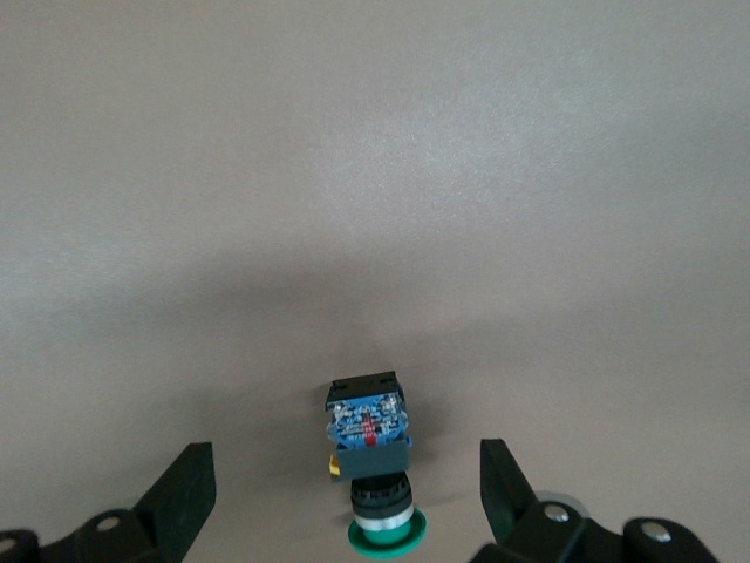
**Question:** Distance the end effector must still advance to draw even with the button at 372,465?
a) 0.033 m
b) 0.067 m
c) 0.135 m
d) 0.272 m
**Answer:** a) 0.033 m

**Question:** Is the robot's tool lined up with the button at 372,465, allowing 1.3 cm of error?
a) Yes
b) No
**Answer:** b) No

